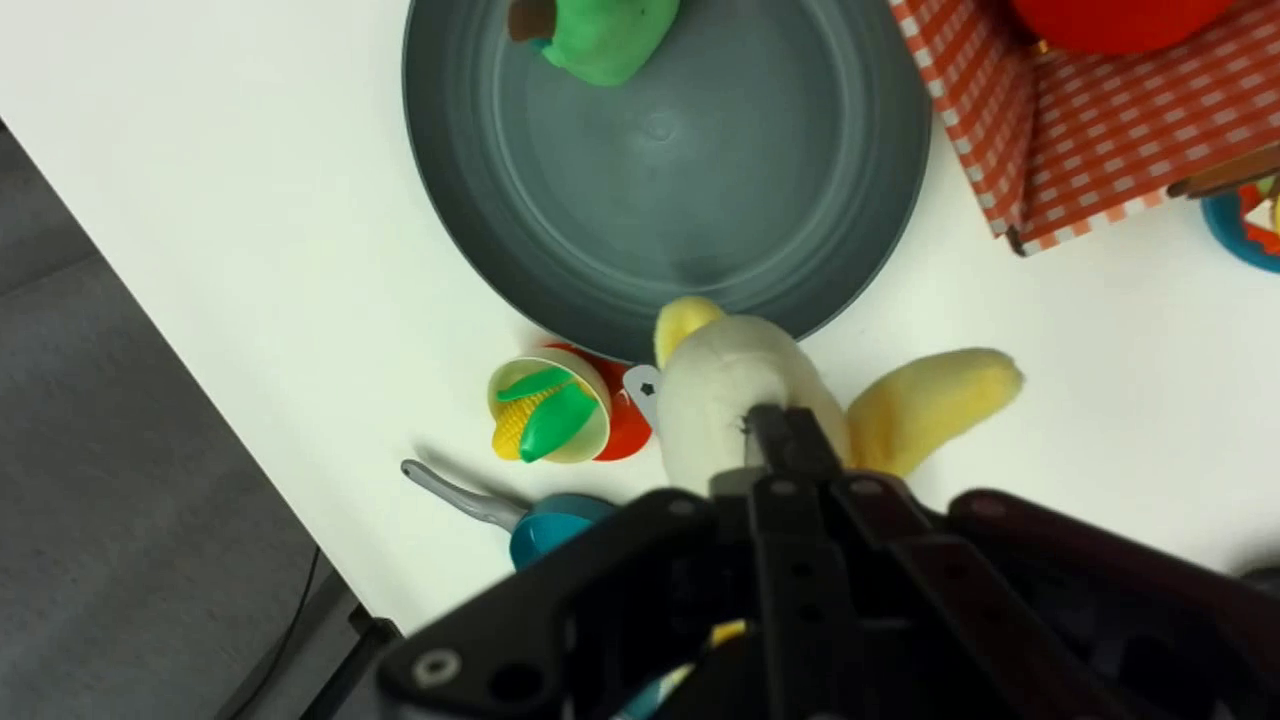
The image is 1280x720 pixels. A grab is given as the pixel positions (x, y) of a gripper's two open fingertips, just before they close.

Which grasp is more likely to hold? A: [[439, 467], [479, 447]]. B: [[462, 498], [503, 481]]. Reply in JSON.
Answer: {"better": "B", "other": "finger_hits_object"}

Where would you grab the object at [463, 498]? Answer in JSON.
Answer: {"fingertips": [[513, 486], [570, 529]]}

